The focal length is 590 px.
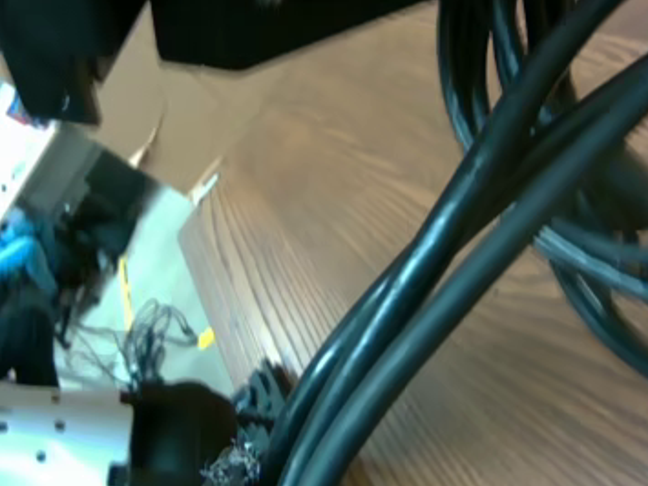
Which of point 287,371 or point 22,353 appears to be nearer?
point 287,371

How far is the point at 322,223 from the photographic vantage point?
1.977 feet

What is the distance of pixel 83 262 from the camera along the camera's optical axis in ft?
11.400

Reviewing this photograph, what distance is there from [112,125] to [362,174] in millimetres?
383

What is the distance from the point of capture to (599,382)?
1.078 feet

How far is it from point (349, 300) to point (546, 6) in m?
0.404

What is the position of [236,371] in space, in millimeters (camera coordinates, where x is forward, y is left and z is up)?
(594, 90, -131)

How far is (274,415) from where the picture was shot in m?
0.475

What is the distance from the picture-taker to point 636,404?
310 mm

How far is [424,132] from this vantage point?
0.550 m

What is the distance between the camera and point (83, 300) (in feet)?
11.441

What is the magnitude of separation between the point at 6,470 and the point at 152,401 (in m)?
0.082

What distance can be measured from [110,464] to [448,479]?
0.202 metres

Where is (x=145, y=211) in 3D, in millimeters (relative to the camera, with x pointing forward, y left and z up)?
(3466, 1067, 189)

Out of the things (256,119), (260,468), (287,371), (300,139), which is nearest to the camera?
(260,468)

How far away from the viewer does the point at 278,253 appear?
640 mm

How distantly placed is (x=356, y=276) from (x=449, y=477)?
0.660ft

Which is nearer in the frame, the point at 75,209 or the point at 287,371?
the point at 287,371

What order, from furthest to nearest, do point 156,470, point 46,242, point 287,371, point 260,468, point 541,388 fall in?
point 46,242 > point 287,371 > point 541,388 > point 156,470 > point 260,468

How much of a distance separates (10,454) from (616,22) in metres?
0.479

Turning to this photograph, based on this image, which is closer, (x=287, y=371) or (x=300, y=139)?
(x=287, y=371)

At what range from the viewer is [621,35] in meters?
0.435

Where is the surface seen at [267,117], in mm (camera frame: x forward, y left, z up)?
(831, 81, 174)
